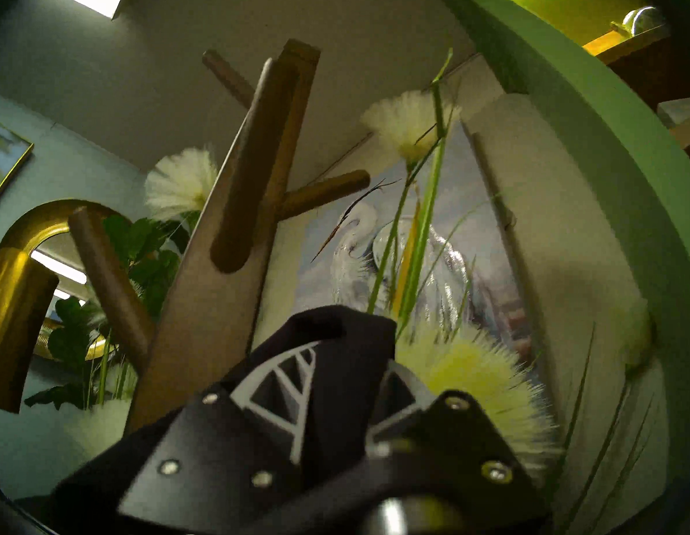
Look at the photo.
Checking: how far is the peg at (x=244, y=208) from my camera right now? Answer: 0.186 m.
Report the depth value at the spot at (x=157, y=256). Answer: 1.007 m.
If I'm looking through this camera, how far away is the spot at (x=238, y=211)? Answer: 0.185 m.
